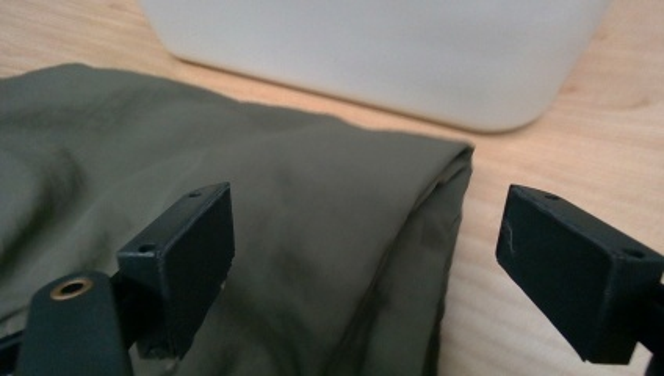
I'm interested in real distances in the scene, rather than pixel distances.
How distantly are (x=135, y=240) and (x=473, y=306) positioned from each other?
11.5cm

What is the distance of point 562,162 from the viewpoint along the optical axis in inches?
6.27

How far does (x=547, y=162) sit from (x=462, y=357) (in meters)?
0.100

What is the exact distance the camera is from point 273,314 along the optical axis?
108mm

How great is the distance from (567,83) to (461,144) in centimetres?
8.9

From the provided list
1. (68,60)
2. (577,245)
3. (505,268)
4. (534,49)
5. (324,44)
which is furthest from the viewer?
(68,60)

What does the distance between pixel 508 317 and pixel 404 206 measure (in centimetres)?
5.5

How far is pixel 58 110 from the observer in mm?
196

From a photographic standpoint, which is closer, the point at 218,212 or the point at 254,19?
the point at 218,212

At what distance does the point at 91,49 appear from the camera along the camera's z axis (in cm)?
27.4

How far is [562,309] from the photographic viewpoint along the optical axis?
2.92 inches

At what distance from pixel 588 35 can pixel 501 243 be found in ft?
0.342

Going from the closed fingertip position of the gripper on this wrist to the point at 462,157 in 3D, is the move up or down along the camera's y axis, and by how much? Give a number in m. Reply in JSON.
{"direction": "up", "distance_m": 0.021}

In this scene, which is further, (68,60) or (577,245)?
(68,60)

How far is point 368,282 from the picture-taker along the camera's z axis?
11.0 centimetres

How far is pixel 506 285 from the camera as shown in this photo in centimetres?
13.0

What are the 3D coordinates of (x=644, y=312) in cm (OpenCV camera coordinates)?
(5.9, 2.4, 6.4)

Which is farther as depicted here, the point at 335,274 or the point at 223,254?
the point at 335,274

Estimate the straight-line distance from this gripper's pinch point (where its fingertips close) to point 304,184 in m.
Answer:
0.045

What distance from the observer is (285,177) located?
0.516 ft

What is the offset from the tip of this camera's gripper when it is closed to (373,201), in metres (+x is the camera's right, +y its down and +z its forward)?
(0.008, -0.001, 0.024)

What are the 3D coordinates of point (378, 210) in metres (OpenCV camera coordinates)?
(0.018, 0.009, 0.132)

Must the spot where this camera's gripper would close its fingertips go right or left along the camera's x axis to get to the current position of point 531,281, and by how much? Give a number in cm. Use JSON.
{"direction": "right", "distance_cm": 4.1}

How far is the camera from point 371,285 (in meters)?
0.112

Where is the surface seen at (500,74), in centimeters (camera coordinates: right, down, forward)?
(7.5, -5.0, 15.1)

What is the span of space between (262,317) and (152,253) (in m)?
0.054

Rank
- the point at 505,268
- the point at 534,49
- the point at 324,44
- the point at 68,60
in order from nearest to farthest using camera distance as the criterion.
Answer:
the point at 505,268
the point at 534,49
the point at 324,44
the point at 68,60
